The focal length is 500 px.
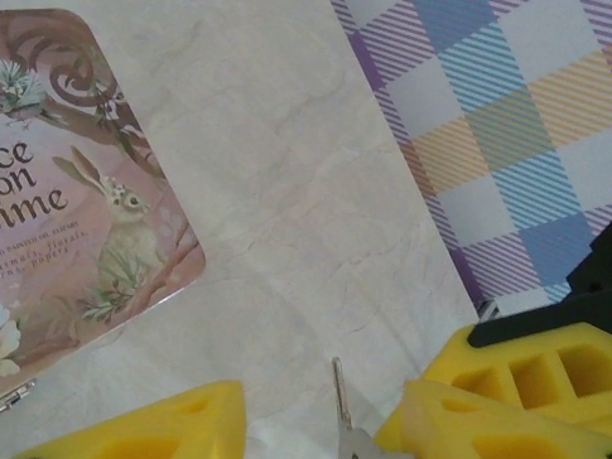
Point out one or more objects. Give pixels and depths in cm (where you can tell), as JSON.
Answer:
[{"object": "metal clasp", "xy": [5, 400]}, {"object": "beige table", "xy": [289, 141], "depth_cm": 51.8}, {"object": "small silver key", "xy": [341, 400]}]

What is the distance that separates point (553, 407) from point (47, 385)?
0.300 metres

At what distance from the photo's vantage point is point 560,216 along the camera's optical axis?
0.630m

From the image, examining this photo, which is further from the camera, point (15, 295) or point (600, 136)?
point (600, 136)

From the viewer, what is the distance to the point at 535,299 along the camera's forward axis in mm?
690

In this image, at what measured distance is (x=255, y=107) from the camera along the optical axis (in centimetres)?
49.7

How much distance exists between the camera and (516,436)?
0.070m

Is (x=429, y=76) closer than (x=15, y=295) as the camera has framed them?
No

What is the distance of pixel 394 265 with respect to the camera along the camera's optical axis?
0.584 metres

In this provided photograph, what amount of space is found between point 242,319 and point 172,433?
1.155 ft

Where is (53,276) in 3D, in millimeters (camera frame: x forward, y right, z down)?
(246, -124, 23)

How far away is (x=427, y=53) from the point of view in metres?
0.661

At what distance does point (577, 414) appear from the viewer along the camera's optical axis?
0.098 m

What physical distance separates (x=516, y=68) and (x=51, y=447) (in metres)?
0.650

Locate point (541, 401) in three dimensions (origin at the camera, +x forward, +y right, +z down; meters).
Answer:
(0.105, 0.051, 0.037)

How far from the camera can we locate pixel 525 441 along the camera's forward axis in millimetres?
70

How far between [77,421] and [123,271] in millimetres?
115

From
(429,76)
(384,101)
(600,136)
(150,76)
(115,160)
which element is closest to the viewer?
(115,160)
